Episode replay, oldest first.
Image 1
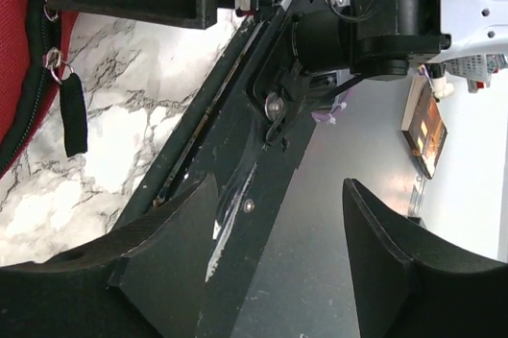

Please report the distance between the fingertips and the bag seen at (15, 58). 5.5 inches
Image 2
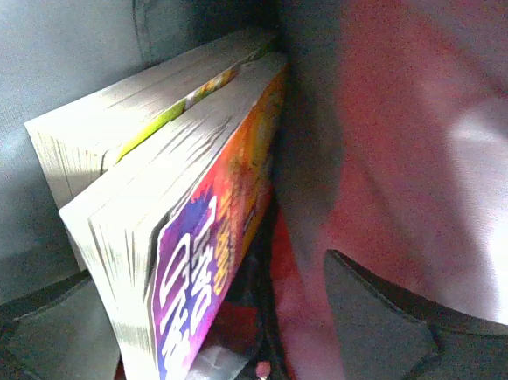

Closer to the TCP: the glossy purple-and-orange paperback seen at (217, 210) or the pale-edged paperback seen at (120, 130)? the glossy purple-and-orange paperback
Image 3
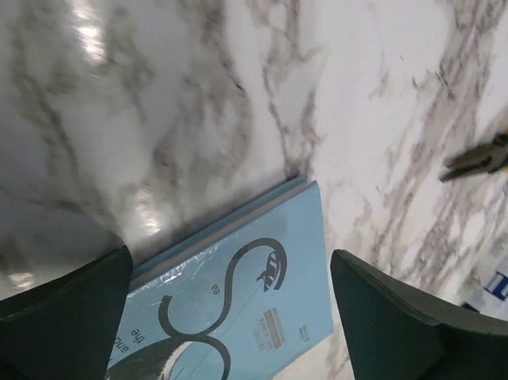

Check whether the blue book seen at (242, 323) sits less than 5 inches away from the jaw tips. yep
